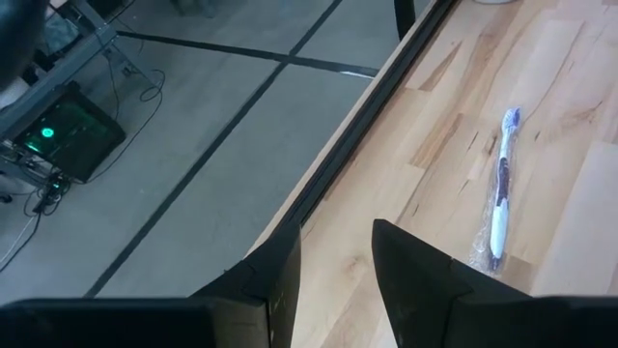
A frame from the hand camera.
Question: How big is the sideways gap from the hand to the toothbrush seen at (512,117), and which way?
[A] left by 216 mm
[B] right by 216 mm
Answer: B

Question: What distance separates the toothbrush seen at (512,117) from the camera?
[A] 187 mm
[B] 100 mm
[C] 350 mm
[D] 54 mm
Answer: C

